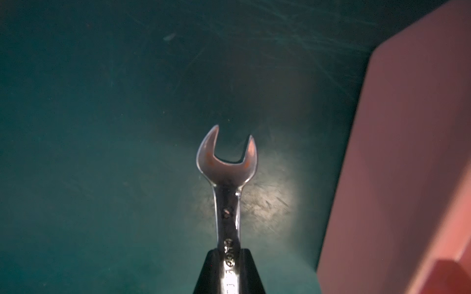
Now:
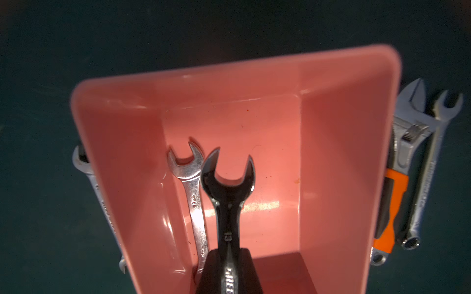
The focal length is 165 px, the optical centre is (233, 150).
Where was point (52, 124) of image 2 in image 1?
[224, 48]
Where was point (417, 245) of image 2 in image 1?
out of view
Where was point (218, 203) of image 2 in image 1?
moved
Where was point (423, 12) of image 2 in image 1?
out of view
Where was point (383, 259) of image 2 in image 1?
out of view
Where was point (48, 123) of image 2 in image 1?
[220, 45]
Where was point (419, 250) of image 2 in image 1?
out of view
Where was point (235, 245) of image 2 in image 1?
on the gripper
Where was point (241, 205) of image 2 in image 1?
moved
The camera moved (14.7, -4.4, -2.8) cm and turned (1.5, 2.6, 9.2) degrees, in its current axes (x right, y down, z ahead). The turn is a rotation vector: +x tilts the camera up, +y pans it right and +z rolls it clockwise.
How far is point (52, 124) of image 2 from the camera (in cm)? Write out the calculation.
Same point in image 1: (224, 48)
Lens distortion: small, but non-square pixels can throw off triangulation
Depth by eye ≈ 15.5 cm
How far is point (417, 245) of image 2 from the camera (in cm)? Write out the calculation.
Same point in image 1: out of view, so can't triangulate
Depth by eye ≈ 21.2 cm
